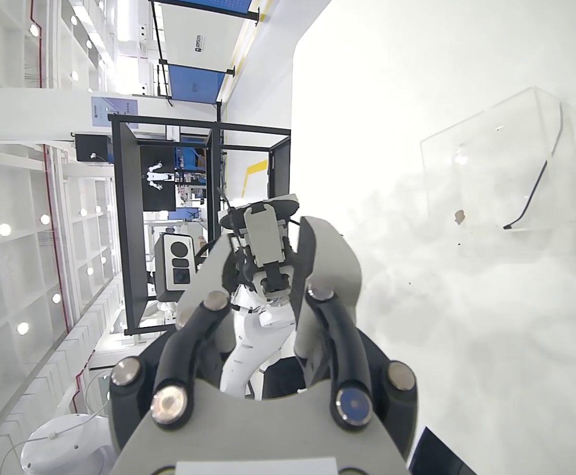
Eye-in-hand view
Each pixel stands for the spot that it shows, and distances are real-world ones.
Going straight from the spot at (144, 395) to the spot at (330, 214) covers 16.9 inches.
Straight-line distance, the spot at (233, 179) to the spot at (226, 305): 150.3 inches.
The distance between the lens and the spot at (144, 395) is 2.6 inches.
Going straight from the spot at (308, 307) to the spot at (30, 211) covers 190.2 inches.
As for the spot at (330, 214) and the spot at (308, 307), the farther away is the spot at (330, 214).
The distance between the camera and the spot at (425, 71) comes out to 10.5 inches.
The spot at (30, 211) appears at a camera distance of 124.6 inches.
